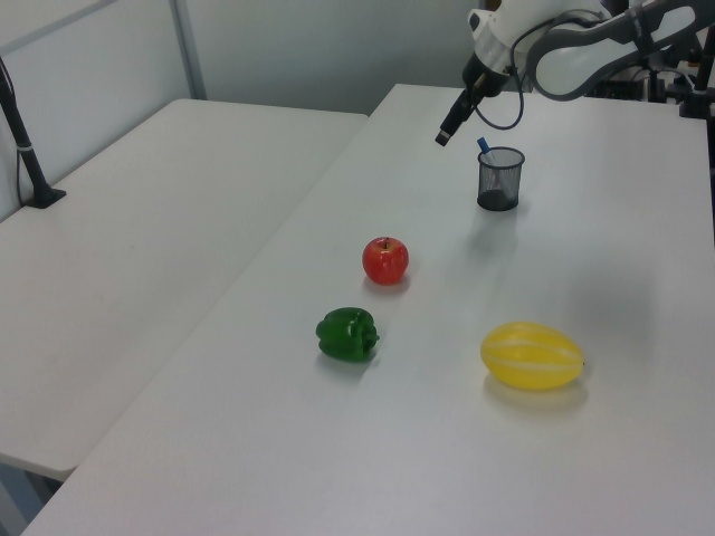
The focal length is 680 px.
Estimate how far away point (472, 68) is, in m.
1.107
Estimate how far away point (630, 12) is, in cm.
88.4
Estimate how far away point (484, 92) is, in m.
1.118
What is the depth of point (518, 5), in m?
0.993
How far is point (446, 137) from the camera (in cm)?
118.3
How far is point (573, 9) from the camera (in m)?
0.987
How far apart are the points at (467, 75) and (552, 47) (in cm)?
20.6
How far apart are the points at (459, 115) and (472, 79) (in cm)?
6.0
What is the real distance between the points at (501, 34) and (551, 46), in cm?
12.3
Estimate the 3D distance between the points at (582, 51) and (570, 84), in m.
0.046
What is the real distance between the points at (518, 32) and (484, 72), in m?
0.093
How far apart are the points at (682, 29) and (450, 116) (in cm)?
37.6
